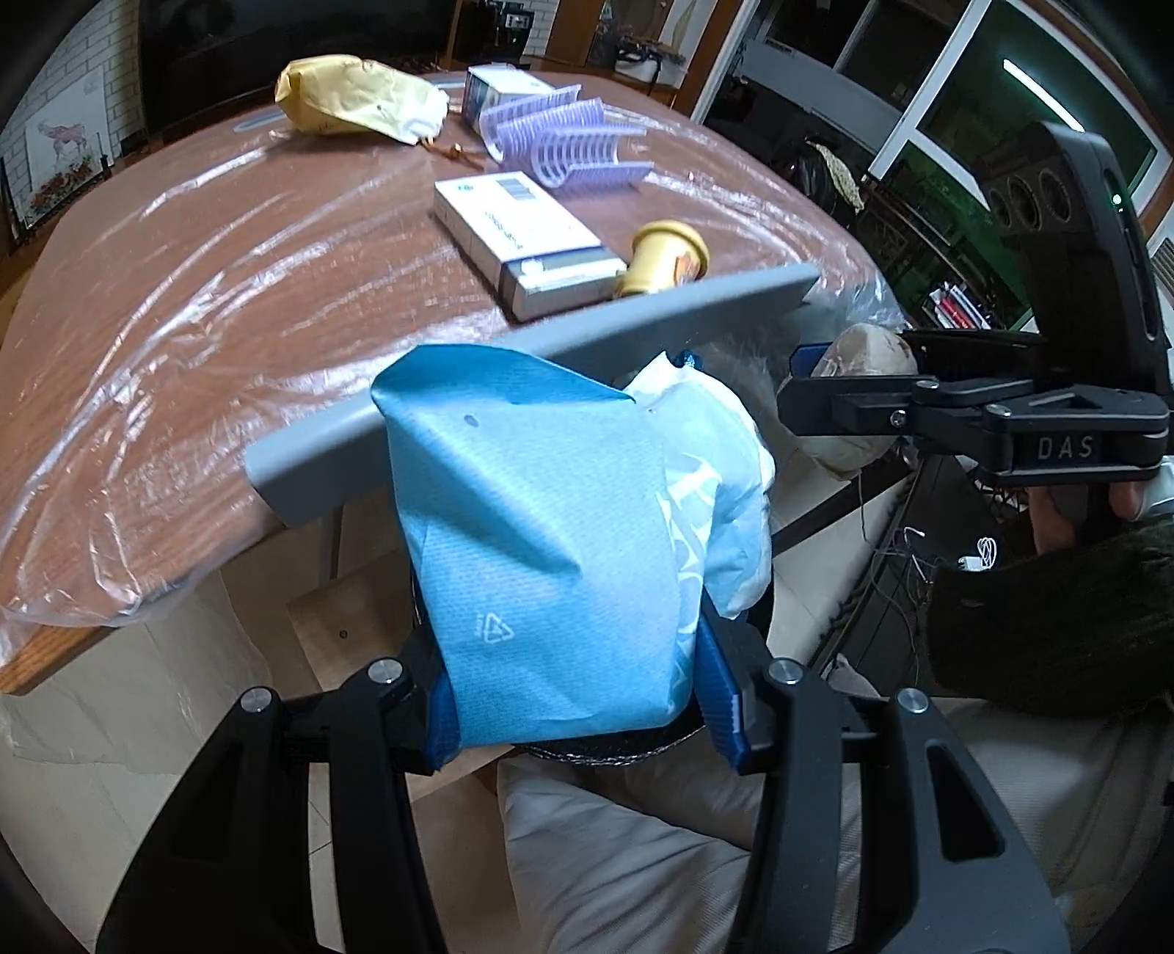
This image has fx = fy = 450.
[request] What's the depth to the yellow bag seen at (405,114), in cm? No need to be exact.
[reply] Relative to the camera, the yellow bag seen at (405,114) sits at a depth of 20 centimetres.
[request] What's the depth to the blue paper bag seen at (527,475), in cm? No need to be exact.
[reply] Relative to the camera, the blue paper bag seen at (527,475) sits at a depth of 7 centimetres.
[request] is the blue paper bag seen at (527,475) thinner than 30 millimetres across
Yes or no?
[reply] no
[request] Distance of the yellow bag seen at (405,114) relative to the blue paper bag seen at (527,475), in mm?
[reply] The distance separating the blue paper bag seen at (527,475) and the yellow bag seen at (405,114) is roughly 288 millimetres.
